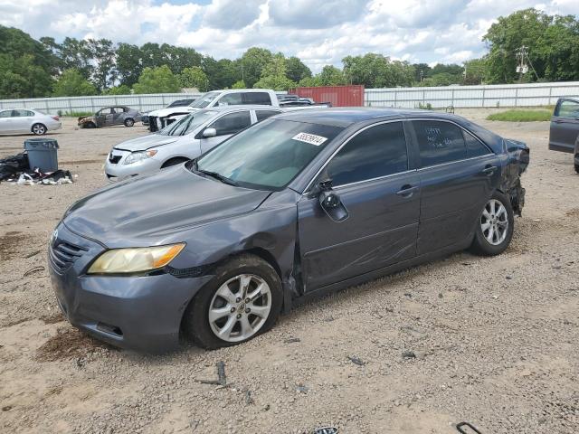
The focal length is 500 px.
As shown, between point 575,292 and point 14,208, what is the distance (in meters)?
7.98

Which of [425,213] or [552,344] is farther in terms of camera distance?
[425,213]

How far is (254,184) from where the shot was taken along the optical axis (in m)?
3.92

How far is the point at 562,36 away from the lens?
202ft

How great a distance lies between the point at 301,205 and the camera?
3.69m

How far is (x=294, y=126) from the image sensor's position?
451 cm

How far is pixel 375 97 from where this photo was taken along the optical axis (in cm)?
4225

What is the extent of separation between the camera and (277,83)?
72812 mm

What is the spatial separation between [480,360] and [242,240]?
176cm

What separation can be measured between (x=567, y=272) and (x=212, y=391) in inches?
144

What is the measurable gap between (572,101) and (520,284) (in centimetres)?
840

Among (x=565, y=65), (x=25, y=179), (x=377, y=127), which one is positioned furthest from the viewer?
(x=565, y=65)

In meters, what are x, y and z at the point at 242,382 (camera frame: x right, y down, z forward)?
(-0.29, 1.02, 3.10)

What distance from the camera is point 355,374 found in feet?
10.4

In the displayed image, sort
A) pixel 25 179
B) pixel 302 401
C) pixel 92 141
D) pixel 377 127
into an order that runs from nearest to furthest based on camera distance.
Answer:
pixel 302 401 → pixel 377 127 → pixel 25 179 → pixel 92 141

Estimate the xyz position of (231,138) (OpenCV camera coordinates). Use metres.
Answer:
(-0.58, -0.77, 4.98)

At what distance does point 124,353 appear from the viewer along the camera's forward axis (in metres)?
3.48

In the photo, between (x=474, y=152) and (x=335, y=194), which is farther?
(x=474, y=152)

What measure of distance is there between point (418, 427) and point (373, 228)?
1741mm

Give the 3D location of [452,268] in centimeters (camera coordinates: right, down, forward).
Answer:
(163, 51, 504)

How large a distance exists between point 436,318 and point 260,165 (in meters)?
1.87

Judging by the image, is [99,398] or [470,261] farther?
[470,261]

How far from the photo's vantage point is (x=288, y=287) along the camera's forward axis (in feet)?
12.1
